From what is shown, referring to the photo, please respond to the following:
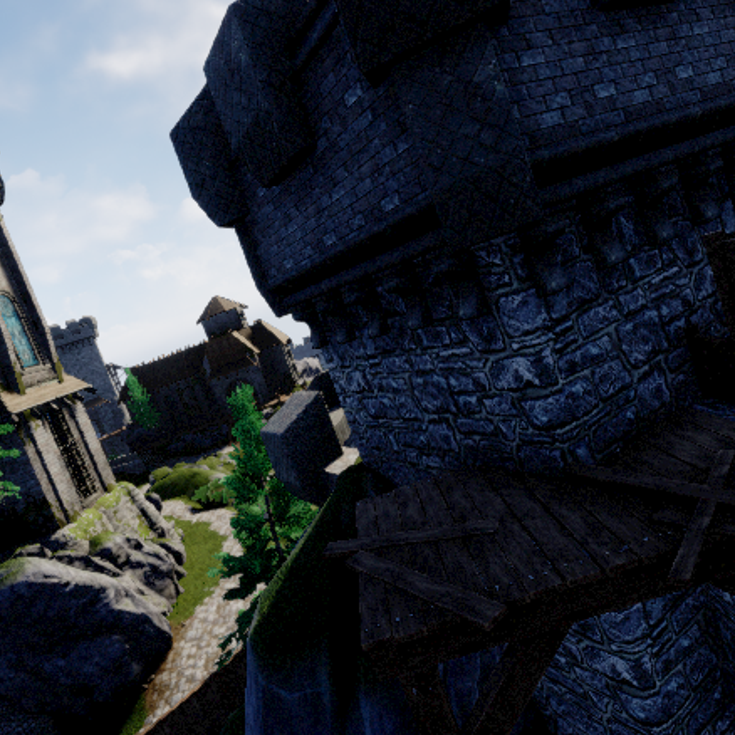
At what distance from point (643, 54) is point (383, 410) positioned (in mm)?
5609

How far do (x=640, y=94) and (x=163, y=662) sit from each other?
2413 cm

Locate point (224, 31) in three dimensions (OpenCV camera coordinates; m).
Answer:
(-1.77, -4.11, 6.38)

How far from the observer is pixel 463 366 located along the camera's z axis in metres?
6.70

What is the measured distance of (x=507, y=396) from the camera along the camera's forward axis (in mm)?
6281

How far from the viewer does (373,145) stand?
5.76 metres

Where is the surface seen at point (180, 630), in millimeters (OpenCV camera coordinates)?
(-8106, 11288, 22658)

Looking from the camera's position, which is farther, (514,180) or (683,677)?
(683,677)

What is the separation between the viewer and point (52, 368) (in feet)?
87.1

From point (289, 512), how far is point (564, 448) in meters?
13.3

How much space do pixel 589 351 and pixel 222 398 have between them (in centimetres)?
5919

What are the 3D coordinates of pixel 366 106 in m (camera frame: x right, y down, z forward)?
(-0.03, -2.74, 5.62)

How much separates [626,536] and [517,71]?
426 centimetres

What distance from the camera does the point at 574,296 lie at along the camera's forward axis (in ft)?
19.9

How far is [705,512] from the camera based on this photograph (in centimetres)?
450

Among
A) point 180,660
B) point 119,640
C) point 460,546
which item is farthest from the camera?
point 180,660

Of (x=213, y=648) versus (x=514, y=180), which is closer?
(x=514, y=180)

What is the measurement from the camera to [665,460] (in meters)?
5.71

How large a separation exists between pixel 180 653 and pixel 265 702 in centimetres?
1751

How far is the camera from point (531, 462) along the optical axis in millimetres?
6378

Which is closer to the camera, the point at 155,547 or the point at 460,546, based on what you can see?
the point at 460,546

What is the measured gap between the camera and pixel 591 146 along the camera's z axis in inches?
217

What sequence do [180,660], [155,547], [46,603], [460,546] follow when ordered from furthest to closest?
[155,547] → [180,660] → [46,603] → [460,546]
